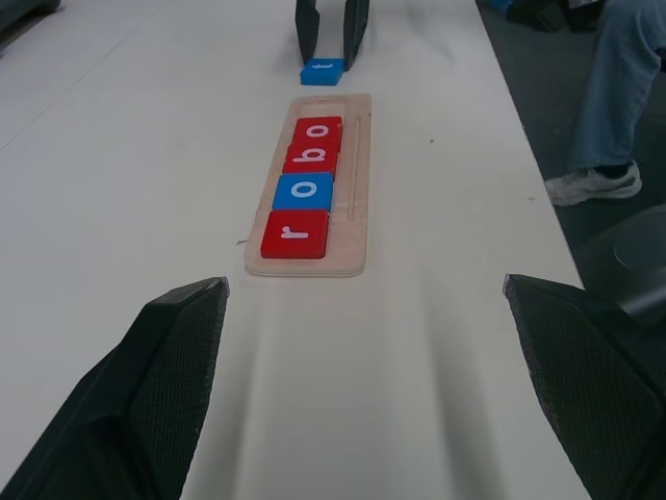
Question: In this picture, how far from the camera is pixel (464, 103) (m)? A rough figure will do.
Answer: 0.29 m

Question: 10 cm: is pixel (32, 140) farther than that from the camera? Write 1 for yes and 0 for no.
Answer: 1

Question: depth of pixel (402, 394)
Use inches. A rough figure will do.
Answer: 6 in

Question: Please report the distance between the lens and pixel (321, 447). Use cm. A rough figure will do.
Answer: 14 cm

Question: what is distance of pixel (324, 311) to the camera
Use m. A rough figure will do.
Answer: 0.18 m

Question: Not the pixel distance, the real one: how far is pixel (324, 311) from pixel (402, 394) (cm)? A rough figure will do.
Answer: 5 cm

